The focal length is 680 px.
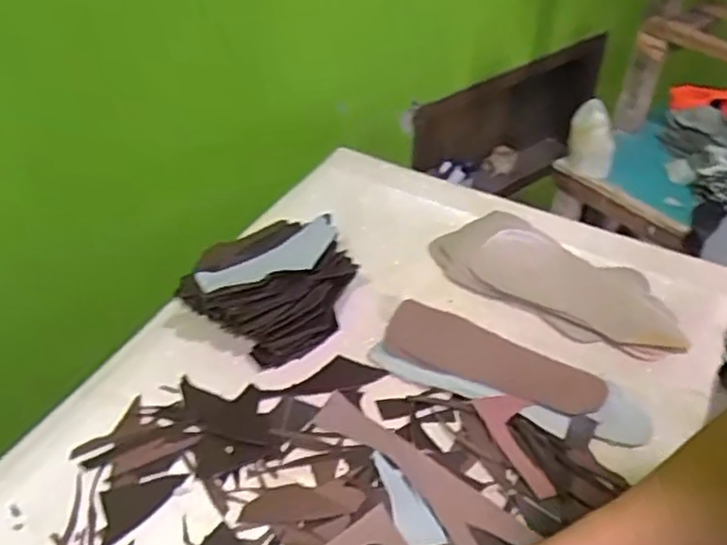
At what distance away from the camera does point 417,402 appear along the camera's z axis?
0.716 metres

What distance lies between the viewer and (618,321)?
781 mm

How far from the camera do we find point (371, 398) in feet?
2.364

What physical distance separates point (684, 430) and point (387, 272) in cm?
38.9

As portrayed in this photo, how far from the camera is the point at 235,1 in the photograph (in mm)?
803

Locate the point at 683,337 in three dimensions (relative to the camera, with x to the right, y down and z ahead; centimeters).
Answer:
(36.6, 7.4, 76.3)

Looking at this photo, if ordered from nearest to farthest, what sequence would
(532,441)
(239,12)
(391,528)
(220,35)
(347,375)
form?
(391,528) → (532,441) → (347,375) → (239,12) → (220,35)

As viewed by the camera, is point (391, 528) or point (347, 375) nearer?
point (391, 528)

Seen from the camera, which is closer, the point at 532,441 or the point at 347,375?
the point at 532,441

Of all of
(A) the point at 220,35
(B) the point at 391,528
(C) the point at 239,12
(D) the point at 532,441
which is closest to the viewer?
(B) the point at 391,528

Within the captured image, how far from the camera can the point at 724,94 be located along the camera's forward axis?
1262 mm

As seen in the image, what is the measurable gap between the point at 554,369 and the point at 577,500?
0.158 metres

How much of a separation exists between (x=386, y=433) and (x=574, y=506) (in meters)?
0.193

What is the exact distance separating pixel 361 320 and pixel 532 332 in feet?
0.656

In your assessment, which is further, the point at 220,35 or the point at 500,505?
the point at 220,35

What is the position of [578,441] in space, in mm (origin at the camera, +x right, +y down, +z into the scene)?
(216, 170, 675)

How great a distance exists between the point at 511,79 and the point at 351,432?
1094 mm

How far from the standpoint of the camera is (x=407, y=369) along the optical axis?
29.19 inches

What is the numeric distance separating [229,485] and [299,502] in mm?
71

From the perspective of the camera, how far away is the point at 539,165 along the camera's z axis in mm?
1808

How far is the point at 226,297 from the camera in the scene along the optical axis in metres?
0.709

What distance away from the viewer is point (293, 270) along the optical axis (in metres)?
0.719

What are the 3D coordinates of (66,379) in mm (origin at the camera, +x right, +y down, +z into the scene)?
(-526, 190, 1245)
